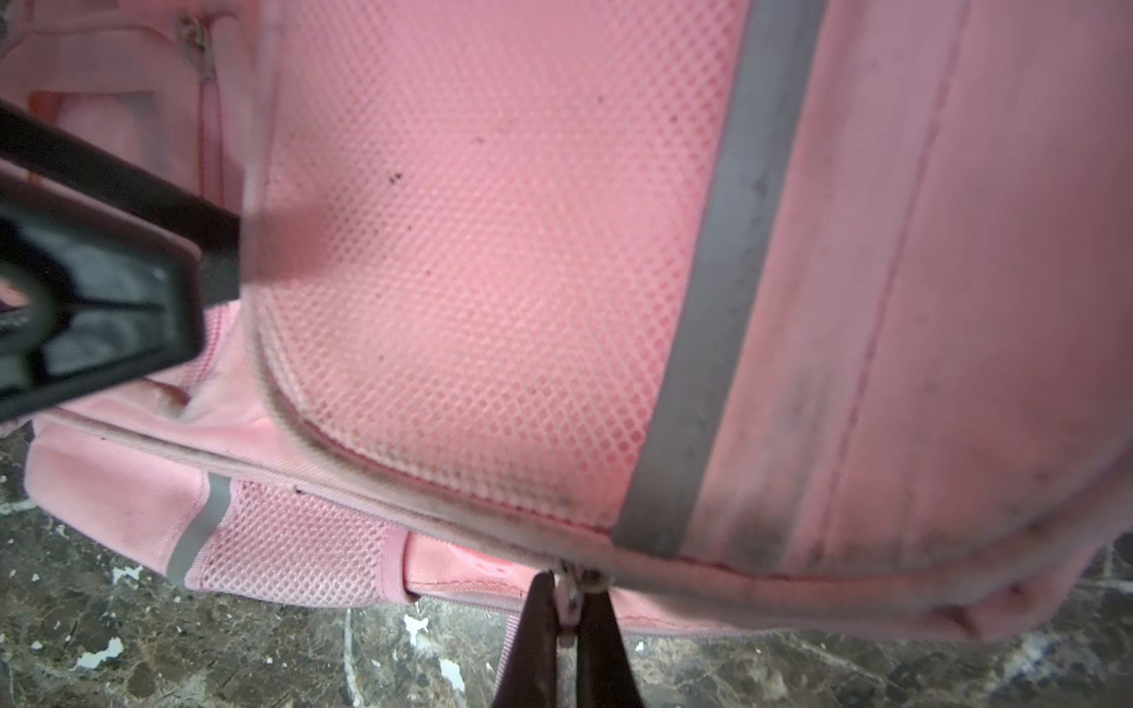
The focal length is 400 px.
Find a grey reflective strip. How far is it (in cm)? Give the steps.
Pixel: (723, 277)
Edge pixels: (693, 265), (758, 282)
Apparent size = sqrt((758 - 693)**2 + (282 - 265)**2) = 67 px
Physical size ~ 1.1 cm
Distance from the camera = focal length * physical size / apparent size = 400 * 1.1 / 67 = 6.6 cm
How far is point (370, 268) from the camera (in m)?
0.076
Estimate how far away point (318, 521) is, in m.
0.135
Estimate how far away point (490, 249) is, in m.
0.071
